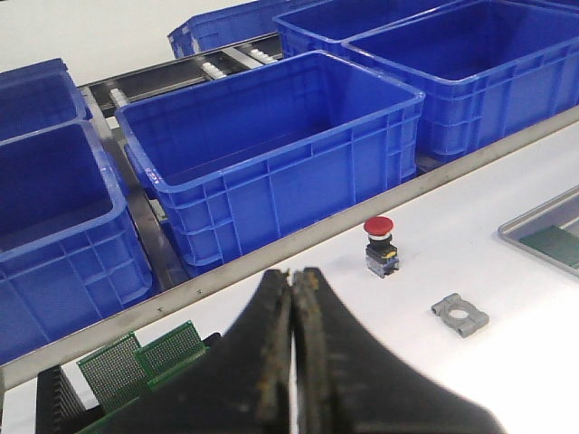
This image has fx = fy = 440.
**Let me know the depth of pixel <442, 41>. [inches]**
Pixel <442, 41> sits about 41.5 inches away.

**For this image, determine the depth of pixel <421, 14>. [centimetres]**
Its depth is about 101.3 centimetres.

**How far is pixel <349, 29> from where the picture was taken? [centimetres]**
127.0 centimetres, roughly.

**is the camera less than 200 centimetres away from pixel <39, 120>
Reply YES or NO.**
YES

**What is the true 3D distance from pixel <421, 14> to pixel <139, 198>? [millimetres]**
Straight line: 734 millimetres.

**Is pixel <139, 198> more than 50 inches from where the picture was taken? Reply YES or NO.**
NO

